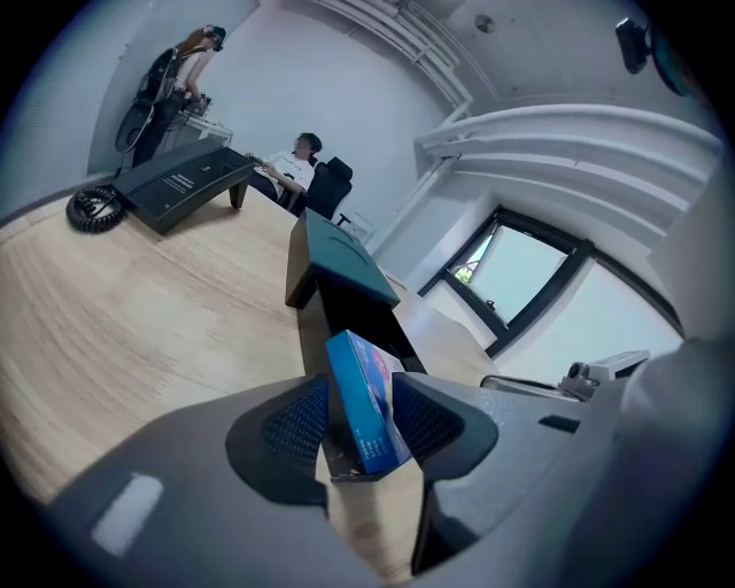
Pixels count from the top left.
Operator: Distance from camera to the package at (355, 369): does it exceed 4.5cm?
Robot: yes
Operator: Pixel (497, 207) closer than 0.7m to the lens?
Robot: no
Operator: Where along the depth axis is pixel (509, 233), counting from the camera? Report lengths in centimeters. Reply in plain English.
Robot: The distance from the camera to pixel (509, 233) is 136.5cm.
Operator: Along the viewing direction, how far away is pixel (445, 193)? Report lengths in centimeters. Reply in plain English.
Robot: In camera coordinates, pixel (445, 193) has a depth of 177.5cm.
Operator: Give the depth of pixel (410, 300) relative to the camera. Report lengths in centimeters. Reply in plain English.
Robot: In this image, the depth of pixel (410, 300) is roughly 60.3cm.
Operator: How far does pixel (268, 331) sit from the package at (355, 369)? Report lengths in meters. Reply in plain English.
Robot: Between the package at (355, 369) and pixel (268, 331), the distance is 0.107m.
